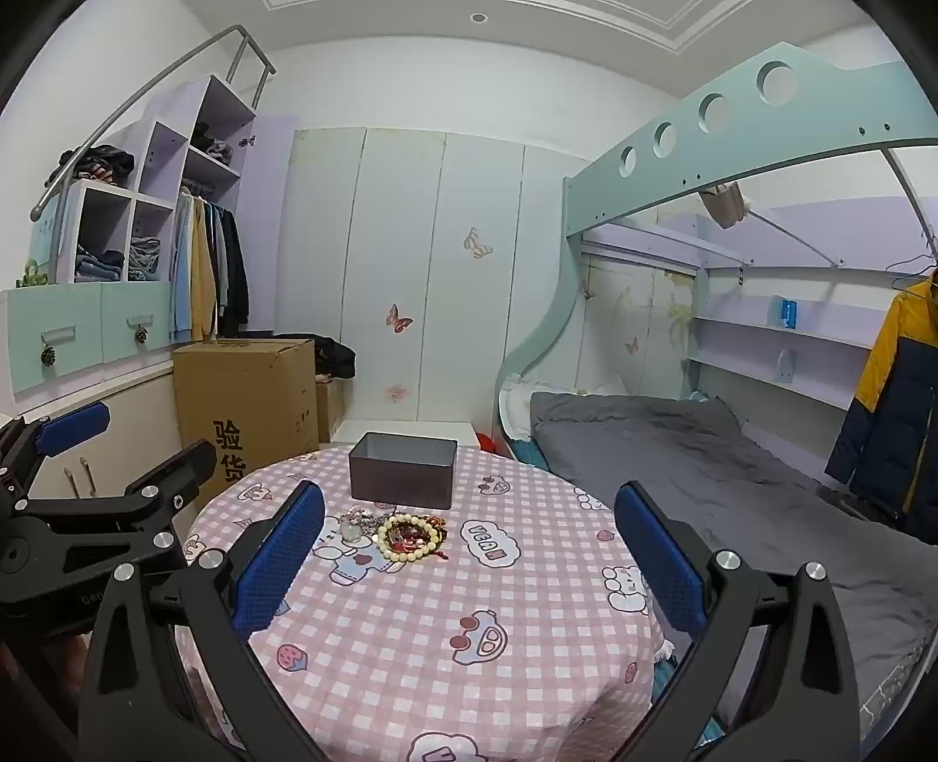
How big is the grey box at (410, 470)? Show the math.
Physical size ≈ 13.9 cm
Edges: (349, 465), (453, 475)
Size in the image = √((453 - 349)² + (475 - 465)²) = 104 px
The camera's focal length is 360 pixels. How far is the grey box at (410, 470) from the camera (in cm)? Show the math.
Depth = focal length · physical size / size in the image = 360 · 13.9 / 104 = 48.1 cm
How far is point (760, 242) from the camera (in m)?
1.259
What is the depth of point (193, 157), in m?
0.907
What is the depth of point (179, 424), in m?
0.934
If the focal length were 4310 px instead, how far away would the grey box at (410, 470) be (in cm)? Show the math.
Depth = focal length · physical size / size in the image = 4310 · 13.9 / 104 = 576.0 cm
